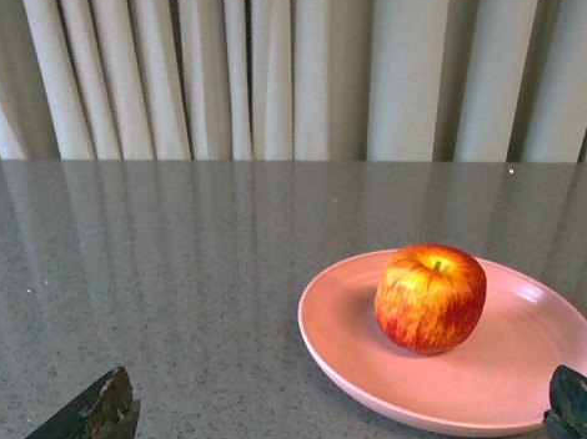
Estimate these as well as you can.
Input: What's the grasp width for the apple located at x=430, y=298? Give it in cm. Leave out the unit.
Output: 6.5
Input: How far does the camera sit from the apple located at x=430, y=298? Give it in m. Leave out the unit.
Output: 0.302
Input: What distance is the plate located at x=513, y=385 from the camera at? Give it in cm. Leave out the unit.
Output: 31.3
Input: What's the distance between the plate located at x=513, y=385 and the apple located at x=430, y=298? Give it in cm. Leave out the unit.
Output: 8.0
